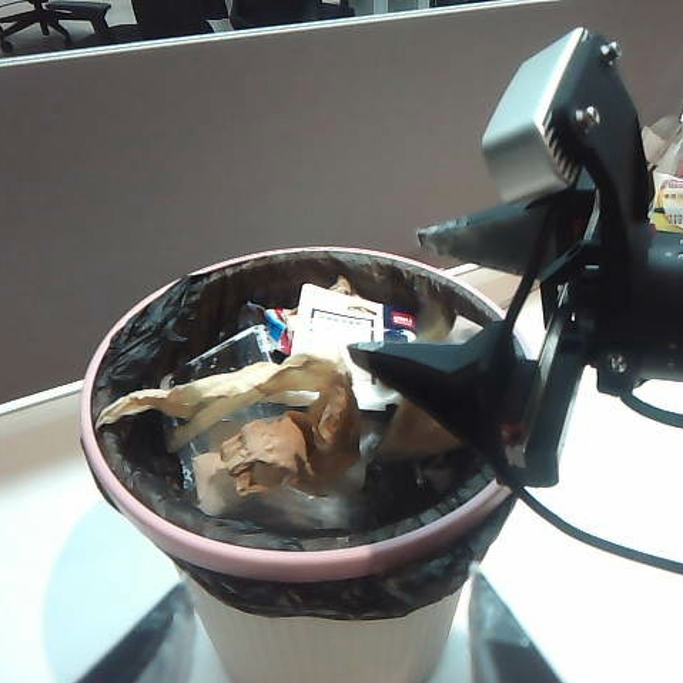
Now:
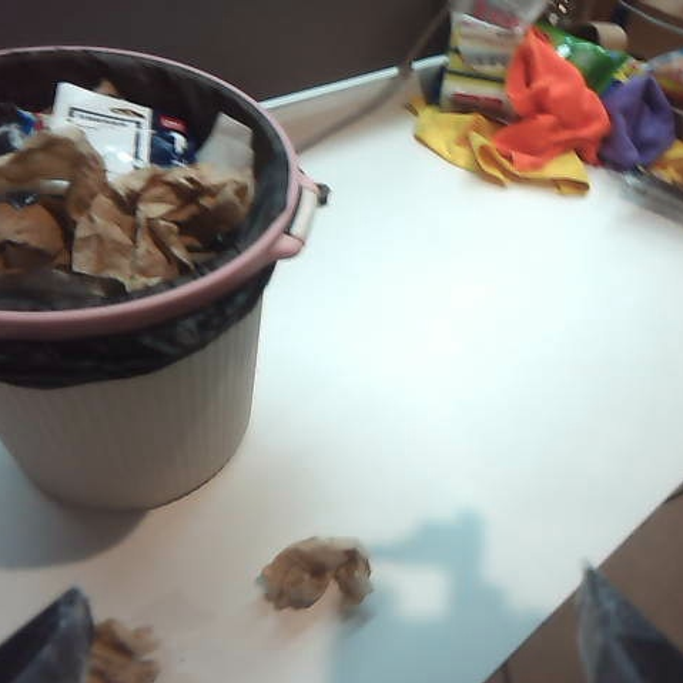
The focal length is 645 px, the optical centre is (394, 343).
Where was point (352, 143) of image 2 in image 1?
hidden
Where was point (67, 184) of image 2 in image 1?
[314, 396]
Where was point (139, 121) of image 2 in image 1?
[372, 319]
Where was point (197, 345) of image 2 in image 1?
[439, 594]
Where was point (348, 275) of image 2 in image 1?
hidden
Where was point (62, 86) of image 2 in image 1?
[306, 288]
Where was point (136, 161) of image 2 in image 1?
hidden
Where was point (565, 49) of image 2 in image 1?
out of view
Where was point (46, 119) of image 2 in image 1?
[291, 320]
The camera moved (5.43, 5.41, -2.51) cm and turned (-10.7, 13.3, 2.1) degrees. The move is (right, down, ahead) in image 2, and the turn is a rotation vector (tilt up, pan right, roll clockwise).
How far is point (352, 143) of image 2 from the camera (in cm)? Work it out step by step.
Same point in image 1: hidden, so can't triangulate
Depth by eye ≈ 88.1 cm
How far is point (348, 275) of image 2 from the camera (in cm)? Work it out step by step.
Same point in image 1: hidden, so can't triangulate
Depth by eye ≈ 71.2 cm
